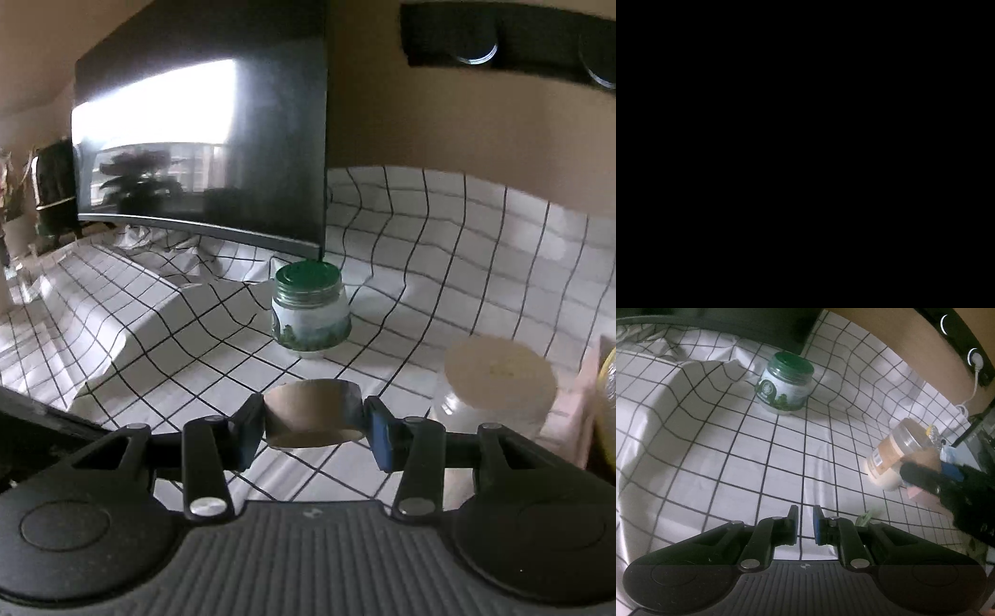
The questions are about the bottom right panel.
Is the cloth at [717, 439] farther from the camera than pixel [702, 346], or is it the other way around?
My answer is pixel [702, 346].
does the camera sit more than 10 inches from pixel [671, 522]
No.
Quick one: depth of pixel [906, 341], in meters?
Roughly 0.326 meters from the viewpoint.
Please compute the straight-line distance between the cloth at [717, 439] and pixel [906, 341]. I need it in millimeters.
Approximately 450 millimeters.
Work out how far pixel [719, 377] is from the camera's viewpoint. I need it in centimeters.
That's 26.3 centimeters.
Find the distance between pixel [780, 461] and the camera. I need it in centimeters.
About 23.1 centimeters.
